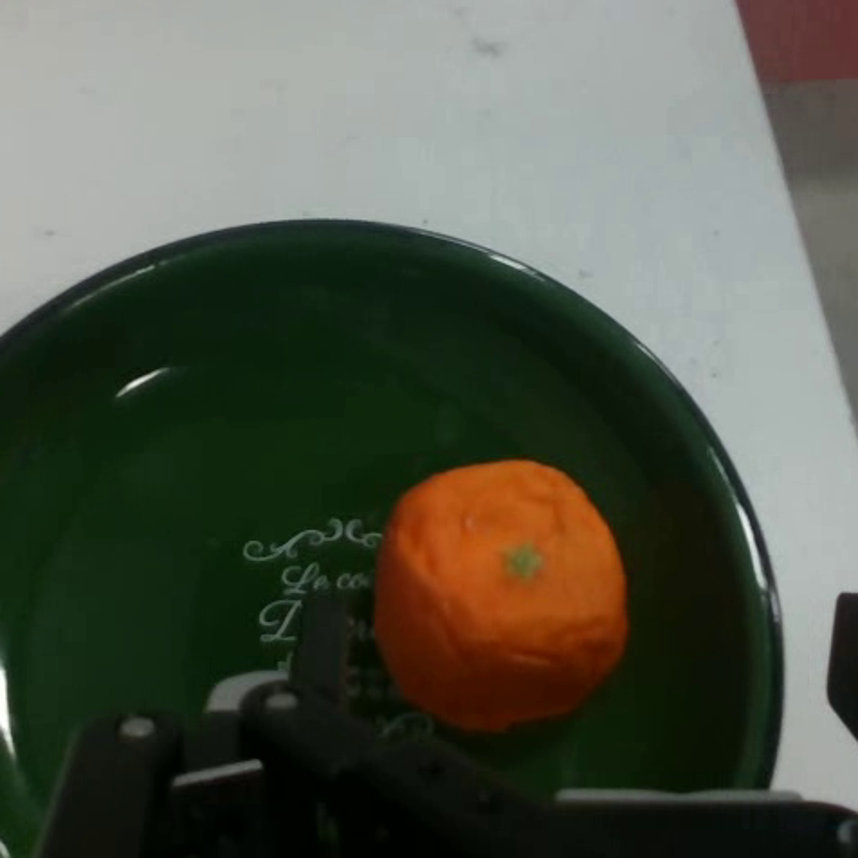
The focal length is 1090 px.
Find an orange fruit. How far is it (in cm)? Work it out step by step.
Pixel: (503, 597)
Edges: (502, 462), (502, 730)
Size in pixels = 730 - 462 = 268 px
True size ~ 6.3 cm
Depth = focal length * true size / size in pixels = 1090 * 6.3 / 268 = 25.6 cm
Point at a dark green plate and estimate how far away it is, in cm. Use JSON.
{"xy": [63, 536], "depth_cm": 28.9}
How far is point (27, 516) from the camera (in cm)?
28.7
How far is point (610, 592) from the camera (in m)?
0.247
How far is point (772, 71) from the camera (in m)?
1.199
